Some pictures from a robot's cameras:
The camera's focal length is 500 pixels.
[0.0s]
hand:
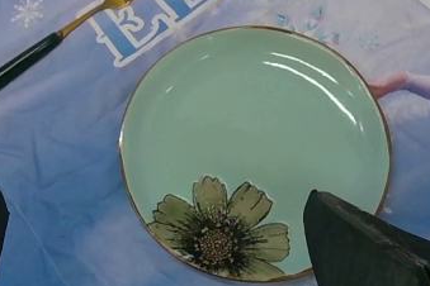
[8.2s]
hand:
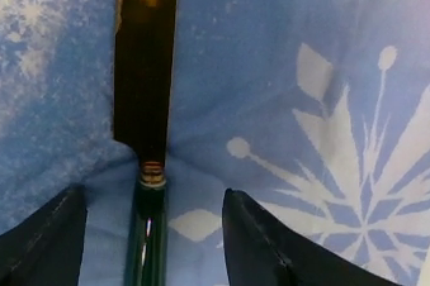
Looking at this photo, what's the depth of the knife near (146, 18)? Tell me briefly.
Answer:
The depth of the knife near (146, 18) is 0.129 meters.
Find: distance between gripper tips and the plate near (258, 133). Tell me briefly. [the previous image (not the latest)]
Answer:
The distance separating the plate near (258, 133) from the fingertips is 0.252 meters.
